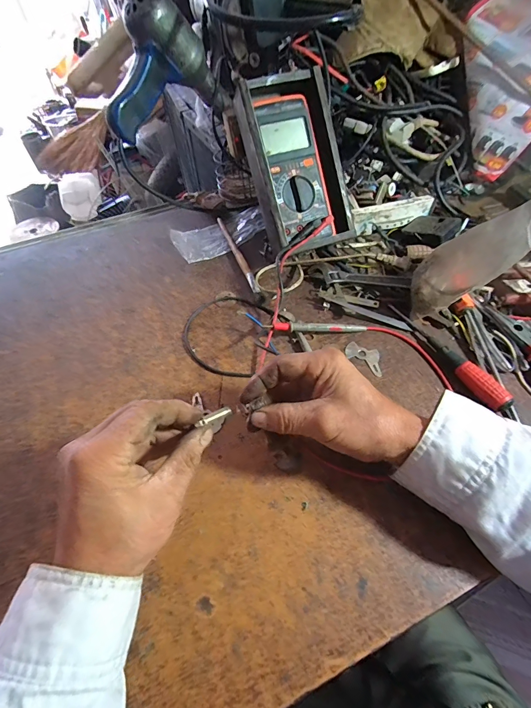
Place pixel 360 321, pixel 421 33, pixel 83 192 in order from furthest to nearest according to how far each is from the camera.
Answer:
pixel 83 192 → pixel 421 33 → pixel 360 321

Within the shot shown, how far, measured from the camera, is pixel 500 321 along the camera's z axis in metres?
0.408

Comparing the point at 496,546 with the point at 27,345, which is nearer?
the point at 496,546

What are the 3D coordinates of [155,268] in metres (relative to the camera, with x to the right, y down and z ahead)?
(-0.156, -0.121, 0.487)

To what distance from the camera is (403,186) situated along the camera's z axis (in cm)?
52.1

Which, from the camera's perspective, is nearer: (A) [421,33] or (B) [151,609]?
(B) [151,609]

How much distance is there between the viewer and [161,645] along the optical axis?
0.250 metres

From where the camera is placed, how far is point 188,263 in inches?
19.21

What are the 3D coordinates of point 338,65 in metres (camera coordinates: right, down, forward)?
(0.111, -0.435, 0.522)

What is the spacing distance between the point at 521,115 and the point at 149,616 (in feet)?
2.451

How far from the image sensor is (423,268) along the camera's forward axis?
422 mm

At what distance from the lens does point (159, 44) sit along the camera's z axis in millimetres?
389

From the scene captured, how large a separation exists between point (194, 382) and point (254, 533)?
0.163m

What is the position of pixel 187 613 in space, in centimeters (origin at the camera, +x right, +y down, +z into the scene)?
(-5.9, 19.6, 26.1)

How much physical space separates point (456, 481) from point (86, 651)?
0.254 m

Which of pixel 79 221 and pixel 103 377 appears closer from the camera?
pixel 103 377

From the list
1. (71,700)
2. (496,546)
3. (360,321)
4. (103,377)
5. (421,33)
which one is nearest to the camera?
(71,700)

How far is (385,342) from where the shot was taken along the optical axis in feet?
1.342

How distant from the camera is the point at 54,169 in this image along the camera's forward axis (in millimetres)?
1950

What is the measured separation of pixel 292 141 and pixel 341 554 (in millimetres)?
455

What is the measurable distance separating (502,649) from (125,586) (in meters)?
1.133

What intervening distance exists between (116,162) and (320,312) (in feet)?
5.732

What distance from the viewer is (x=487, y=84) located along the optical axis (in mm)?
533
